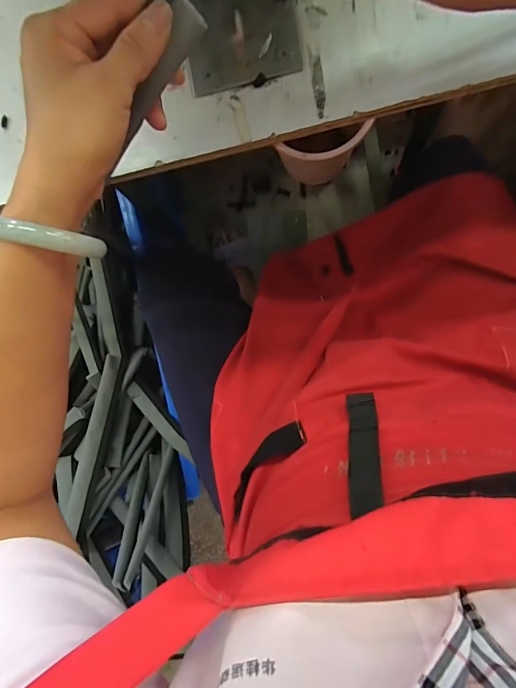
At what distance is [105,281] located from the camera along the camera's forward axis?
0.661 meters

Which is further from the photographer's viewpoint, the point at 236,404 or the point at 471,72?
the point at 236,404

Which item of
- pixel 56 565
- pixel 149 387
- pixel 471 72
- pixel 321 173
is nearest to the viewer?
pixel 56 565

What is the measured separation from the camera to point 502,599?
0.196 meters

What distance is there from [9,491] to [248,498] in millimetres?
215

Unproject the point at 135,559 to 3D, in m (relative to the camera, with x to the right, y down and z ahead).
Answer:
(-0.152, 0.268, 0.494)

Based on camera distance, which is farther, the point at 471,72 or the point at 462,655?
the point at 471,72

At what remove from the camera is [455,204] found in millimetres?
450

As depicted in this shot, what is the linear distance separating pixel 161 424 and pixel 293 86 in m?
0.498

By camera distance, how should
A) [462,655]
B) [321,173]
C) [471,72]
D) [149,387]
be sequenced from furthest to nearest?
[321,173] → [149,387] → [471,72] → [462,655]

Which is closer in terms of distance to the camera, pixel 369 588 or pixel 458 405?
pixel 369 588

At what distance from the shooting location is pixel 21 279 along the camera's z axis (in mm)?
238

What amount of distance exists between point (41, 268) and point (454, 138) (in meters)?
0.568

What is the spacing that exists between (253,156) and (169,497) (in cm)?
76.7

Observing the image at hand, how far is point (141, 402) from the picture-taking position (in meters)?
0.652

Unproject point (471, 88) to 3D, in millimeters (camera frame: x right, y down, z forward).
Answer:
(167, -200, 311)

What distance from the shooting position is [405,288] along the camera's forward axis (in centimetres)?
48.3

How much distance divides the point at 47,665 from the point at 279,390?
0.984 feet

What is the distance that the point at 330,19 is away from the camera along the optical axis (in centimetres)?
32.0

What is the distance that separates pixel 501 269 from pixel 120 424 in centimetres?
57.6

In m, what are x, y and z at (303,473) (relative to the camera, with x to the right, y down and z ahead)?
(0.039, 0.110, 0.339)

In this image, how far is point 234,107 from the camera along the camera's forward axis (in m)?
0.334

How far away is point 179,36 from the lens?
0.760 feet
